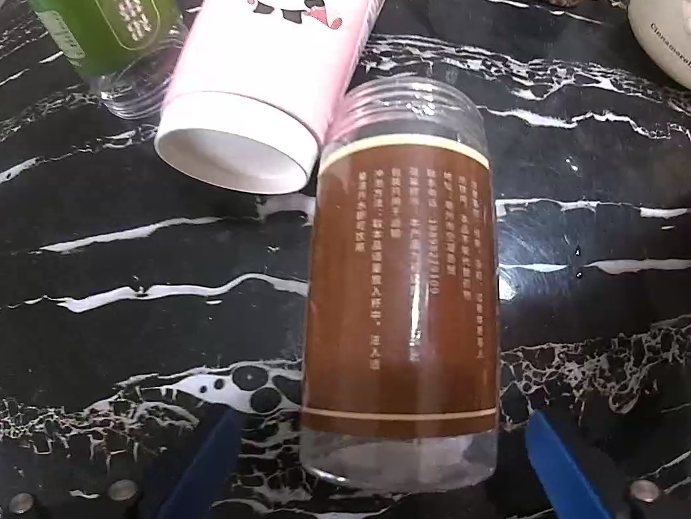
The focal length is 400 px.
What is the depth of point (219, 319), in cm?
15.0
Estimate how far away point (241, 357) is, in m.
0.148
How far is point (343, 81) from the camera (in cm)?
13.0
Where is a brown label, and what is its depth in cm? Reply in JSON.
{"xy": [401, 307], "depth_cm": 9.8}
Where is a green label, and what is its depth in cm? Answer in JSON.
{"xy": [112, 12], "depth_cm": 10.0}
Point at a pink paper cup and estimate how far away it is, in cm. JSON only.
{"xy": [282, 27], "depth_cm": 10.8}
